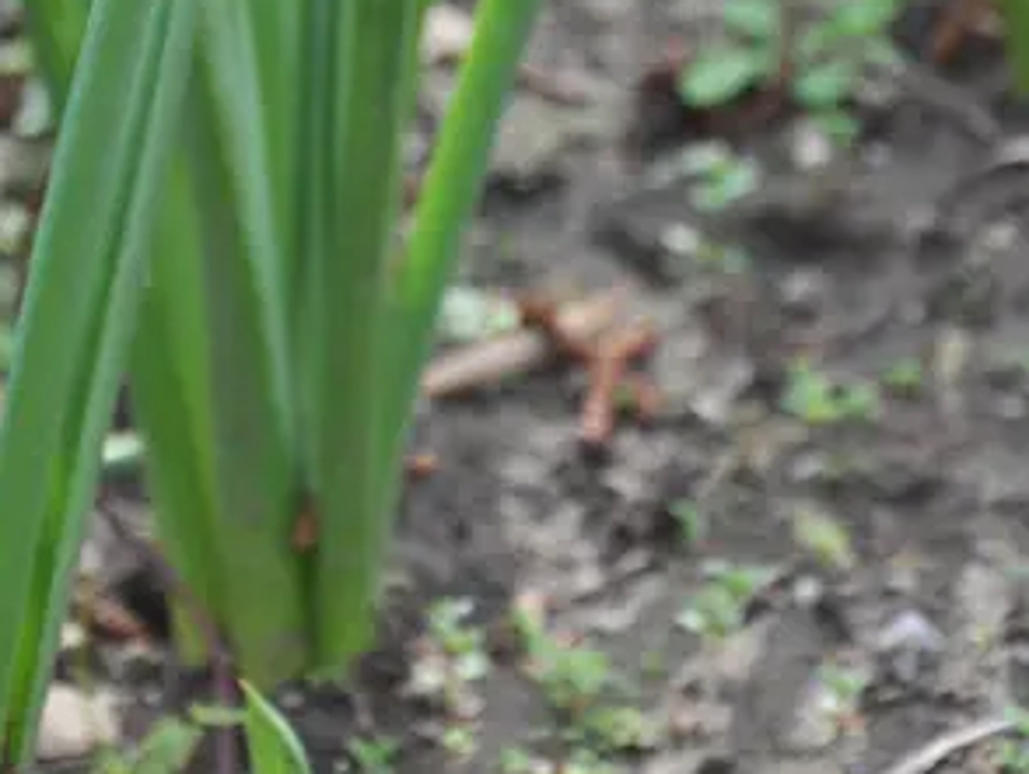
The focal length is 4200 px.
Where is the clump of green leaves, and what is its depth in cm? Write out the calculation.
Position in the image: (796, 57)
Endpoints: (684, 71), (894, 50)
Size in pixels = √((894 − 684)² + (71 − 50)²) = 211 px
True size ≈ 5.7 cm
Distance = focal length × true size ÷ size in pixels = 4200 × 5.7 ÷ 211 = 113.5 cm
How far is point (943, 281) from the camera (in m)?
1.034
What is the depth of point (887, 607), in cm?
92.5
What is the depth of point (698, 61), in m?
1.147
